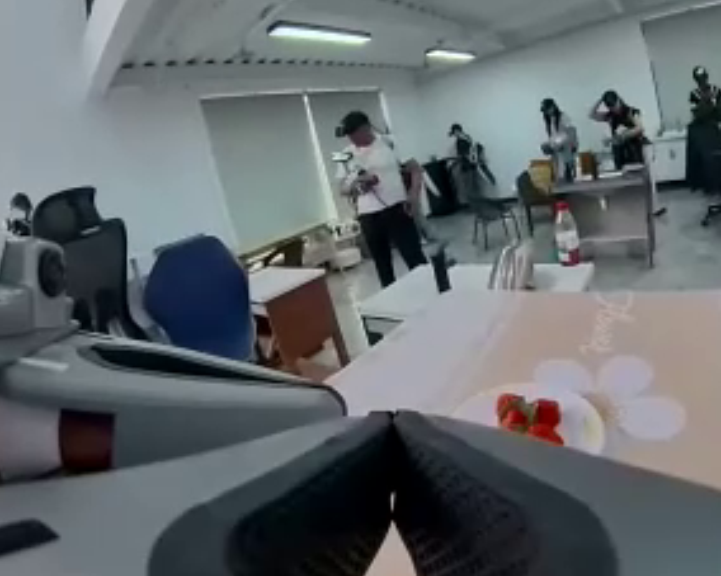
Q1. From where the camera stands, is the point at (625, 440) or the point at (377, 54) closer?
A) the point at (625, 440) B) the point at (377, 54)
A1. A)

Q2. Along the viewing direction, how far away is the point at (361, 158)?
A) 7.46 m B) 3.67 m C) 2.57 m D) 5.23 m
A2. C)

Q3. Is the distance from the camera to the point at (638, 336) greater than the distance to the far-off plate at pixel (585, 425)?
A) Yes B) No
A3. A)

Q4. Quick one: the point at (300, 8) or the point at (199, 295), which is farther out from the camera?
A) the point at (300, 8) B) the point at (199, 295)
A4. A)

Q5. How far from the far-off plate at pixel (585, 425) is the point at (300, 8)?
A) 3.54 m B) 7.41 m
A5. A)

